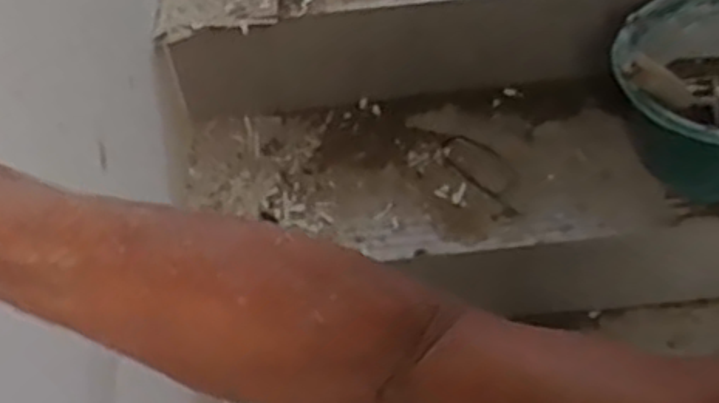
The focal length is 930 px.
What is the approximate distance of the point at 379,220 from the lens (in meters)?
1.16

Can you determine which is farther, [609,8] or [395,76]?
[395,76]

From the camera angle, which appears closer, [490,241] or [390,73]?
[490,241]

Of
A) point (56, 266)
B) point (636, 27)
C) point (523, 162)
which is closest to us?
point (56, 266)

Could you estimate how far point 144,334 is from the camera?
0.33 meters

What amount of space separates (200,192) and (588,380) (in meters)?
0.92

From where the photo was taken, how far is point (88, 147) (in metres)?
0.83

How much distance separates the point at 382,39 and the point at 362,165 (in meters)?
0.17

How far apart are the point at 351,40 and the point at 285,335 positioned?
91.3 centimetres

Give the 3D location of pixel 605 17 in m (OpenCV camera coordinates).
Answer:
(0.316, -0.237, 1.177)

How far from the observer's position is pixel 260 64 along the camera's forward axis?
1281 millimetres

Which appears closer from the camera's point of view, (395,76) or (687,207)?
(687,207)

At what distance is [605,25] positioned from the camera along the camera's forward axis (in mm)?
1187

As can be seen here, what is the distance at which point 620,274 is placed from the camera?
1.18m

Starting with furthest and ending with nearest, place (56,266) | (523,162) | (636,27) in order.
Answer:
(523,162) → (636,27) → (56,266)

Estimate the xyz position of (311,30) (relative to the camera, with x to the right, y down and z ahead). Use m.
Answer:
(-0.063, -0.224, 1.205)

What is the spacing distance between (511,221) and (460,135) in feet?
0.51

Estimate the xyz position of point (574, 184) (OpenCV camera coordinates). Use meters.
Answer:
(0.276, -0.022, 1.182)

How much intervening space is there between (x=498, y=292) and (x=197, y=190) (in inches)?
16.36

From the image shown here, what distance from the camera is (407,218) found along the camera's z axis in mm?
1161

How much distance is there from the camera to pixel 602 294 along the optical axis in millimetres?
1213

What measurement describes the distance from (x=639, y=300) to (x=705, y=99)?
28.8 cm

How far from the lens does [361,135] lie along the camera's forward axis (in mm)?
1239
